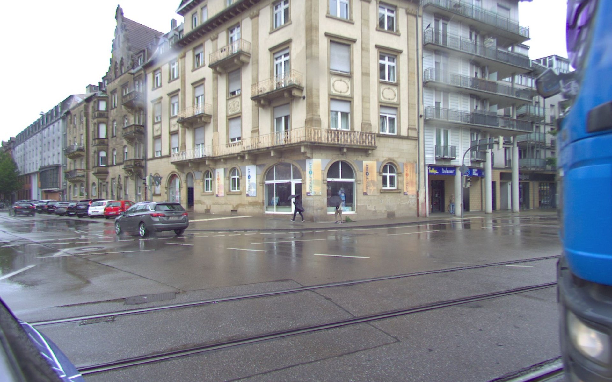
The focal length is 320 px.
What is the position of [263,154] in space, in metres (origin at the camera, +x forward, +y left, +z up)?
(22.29, 2.65, 2.41)

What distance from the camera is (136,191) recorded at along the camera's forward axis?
1428 inches

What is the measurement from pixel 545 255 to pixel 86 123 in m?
55.0

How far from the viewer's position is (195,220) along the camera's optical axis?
1339 cm

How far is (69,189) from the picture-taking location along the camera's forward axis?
5354 centimetres

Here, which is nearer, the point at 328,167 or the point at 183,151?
the point at 328,167

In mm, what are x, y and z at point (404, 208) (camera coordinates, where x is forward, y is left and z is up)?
(22288, -7195, -1304)

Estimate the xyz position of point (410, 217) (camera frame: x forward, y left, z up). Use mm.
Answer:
(22478, -7732, -1902)

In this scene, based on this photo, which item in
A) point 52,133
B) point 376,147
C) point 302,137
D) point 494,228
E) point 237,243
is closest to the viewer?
point 302,137

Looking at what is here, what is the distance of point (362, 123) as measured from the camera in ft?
69.0

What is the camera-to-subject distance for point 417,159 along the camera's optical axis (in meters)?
22.9

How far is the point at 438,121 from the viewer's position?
23.6 m

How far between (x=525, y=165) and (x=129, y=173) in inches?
1712

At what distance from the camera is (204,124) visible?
89.8 feet

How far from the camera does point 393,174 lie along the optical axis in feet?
83.6

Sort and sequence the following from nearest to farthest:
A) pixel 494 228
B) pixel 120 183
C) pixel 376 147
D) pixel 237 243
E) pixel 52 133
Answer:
1. pixel 376 147
2. pixel 237 243
3. pixel 494 228
4. pixel 120 183
5. pixel 52 133

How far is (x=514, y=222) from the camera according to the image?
2863cm

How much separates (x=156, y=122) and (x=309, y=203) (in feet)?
74.1

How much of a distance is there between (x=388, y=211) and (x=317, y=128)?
756 centimetres

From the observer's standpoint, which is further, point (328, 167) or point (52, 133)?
point (52, 133)

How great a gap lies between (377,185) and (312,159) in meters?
5.08

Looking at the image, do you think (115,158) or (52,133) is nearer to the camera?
(115,158)

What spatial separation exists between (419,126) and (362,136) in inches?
209
